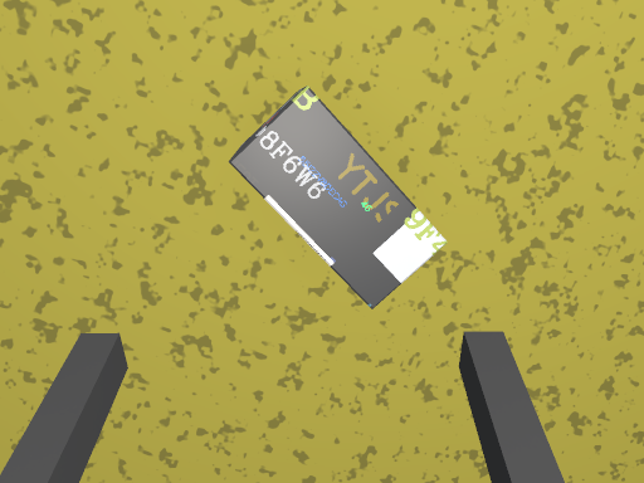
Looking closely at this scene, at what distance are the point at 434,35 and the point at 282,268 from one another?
0.469ft

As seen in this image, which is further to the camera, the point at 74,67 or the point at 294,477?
the point at 294,477

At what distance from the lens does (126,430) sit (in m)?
0.326

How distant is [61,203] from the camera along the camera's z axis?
29.3 cm

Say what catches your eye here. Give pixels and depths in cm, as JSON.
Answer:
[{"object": "box", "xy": [337, 198], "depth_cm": 21.7}]

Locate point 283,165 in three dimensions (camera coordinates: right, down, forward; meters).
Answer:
(-0.014, -0.028, 0.212)

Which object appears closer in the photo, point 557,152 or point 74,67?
point 74,67

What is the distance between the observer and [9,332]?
308mm

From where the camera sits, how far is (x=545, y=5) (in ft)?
0.946

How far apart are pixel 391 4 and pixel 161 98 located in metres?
0.123

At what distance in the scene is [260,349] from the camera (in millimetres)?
321

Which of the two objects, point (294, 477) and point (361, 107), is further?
point (294, 477)

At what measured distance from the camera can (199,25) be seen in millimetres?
278

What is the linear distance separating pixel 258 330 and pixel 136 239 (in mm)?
81

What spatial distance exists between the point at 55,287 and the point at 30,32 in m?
0.128

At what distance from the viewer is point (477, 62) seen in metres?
0.292

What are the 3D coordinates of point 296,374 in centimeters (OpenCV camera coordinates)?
(-1.5, 7.5, 32.6)

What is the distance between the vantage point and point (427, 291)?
320 millimetres
